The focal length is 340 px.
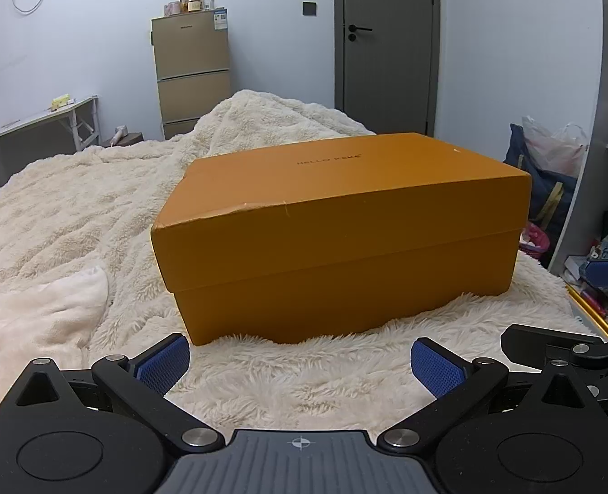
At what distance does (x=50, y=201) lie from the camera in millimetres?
810

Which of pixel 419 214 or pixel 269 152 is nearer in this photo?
pixel 419 214

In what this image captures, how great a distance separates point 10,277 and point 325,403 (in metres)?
0.674

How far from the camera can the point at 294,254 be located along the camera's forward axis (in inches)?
8.59

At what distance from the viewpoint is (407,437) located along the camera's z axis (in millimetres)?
60

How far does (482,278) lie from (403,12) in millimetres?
2315

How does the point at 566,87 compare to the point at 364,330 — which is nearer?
the point at 364,330

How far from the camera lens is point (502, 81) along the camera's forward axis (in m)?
1.557

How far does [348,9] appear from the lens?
1772 millimetres

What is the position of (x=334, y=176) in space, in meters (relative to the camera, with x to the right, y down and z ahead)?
(0.022, -0.051, 0.243)

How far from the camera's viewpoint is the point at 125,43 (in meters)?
1.564

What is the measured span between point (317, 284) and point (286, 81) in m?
2.063

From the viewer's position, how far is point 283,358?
21.5 centimetres

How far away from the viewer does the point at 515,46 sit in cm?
137.0

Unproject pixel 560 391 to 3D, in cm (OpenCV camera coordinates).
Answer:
(7.3, 4.0, 6.9)

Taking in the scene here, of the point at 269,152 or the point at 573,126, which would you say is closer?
the point at 269,152

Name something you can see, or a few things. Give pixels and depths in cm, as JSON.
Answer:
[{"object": "cream fluffy blanket", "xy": [87, 210], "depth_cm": 72.5}, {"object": "closed orange cardboard box", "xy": [340, 232], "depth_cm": 21.7}, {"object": "tan fridge", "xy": [193, 69], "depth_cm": 146.7}, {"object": "grey door", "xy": [387, 29], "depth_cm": 188.3}, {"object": "folding table", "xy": [28, 124], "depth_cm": 127.9}]

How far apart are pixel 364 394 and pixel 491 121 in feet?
6.977
